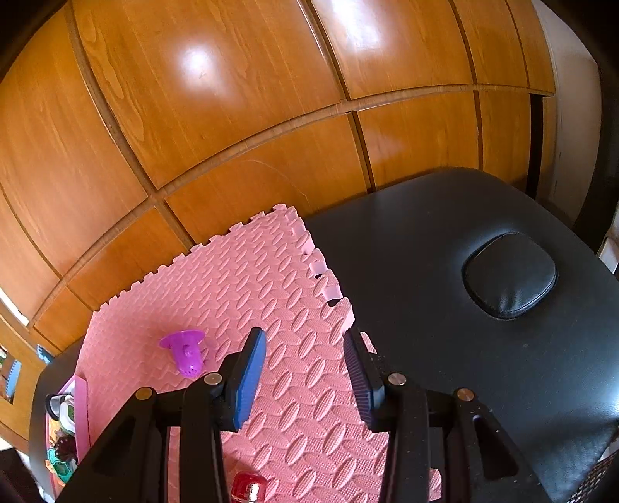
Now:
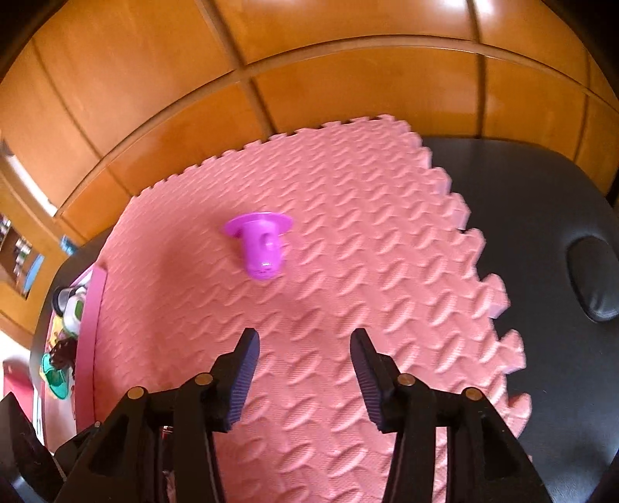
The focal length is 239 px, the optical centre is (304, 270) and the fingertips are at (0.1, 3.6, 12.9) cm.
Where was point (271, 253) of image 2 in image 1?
[191, 358]
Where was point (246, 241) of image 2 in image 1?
[174, 351]
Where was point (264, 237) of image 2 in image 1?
[184, 348]
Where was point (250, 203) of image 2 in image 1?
[180, 316]
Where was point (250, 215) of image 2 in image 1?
[175, 333]
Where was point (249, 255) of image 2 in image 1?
[178, 361]
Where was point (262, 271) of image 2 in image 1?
[189, 371]
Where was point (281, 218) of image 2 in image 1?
[195, 331]
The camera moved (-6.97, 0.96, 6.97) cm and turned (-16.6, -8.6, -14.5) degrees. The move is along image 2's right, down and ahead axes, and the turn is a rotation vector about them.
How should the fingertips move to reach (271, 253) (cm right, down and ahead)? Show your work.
In image 1: (191, 358)
Lens distortion: too large to triangulate
Depth ≈ 17.8 cm
Right of the camera = (x - centre x) · depth / focal length = (271 - 304) · 17.8 / 239 = -2.5 cm
Down from the camera = (y - centre y) · depth / focal length = (253 - 270) · 17.8 / 239 = -1.3 cm
Offset = (right, down, depth) - fingertips = (-2.5, -1.3, 17.8) - (0.1, 3.6, 12.9) = (-2.6, -4.9, 4.9) cm
Between the fingers? no
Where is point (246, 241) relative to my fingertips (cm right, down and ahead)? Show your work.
In image 1: (174, 351)
Lens distortion: too large to triangulate
Depth ≈ 18.0 cm
Right of the camera ≈ -4.5 cm
Down from the camera ≈ -2.3 cm
Offset = (right, down, depth) - fingertips = (-4.5, -2.3, 18.0) - (0.1, 3.6, 12.9) = (-4.6, -5.9, 5.1) cm
Between the fingers? no
